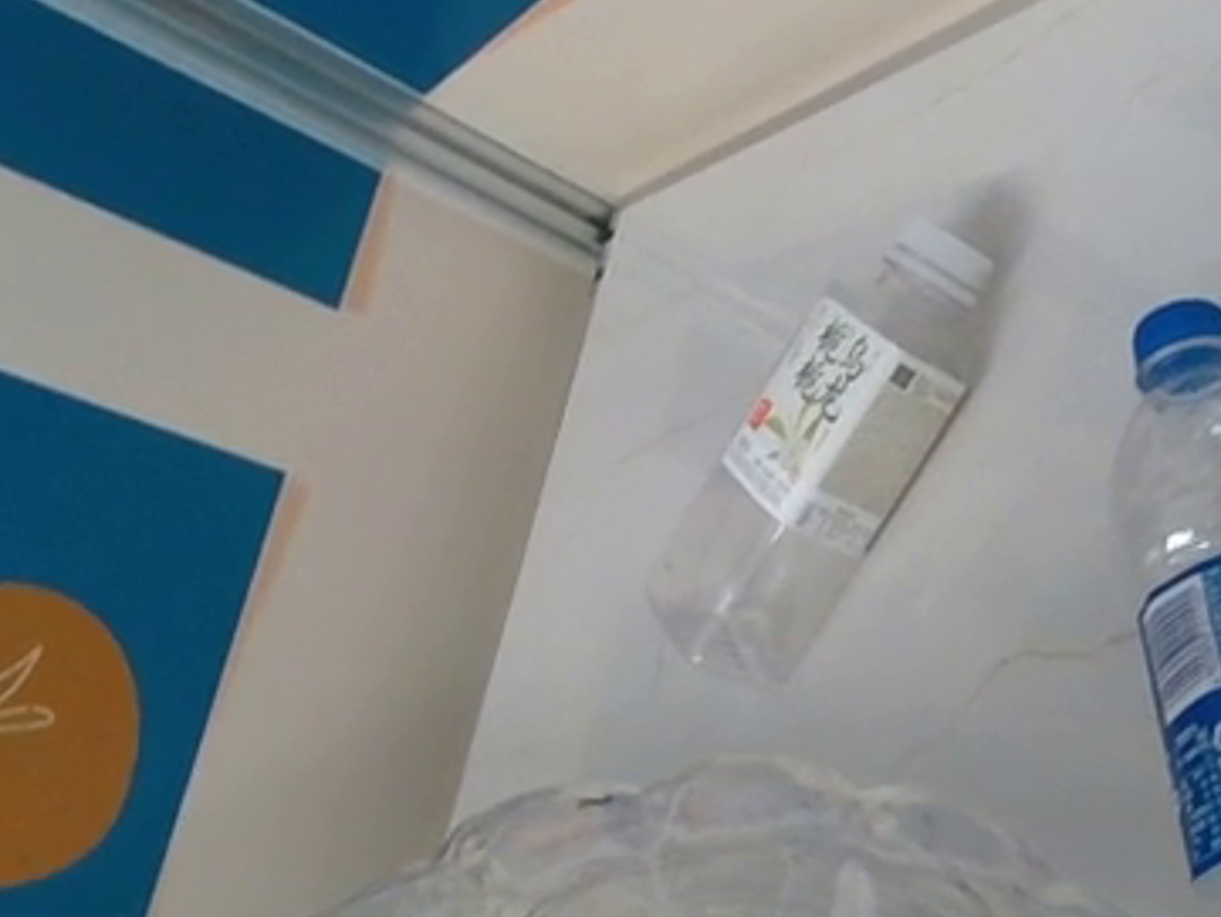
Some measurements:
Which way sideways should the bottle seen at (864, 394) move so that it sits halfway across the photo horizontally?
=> left
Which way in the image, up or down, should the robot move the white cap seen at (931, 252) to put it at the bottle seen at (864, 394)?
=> down
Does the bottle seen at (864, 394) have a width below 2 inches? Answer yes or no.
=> no
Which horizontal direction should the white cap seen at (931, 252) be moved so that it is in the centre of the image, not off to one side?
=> left
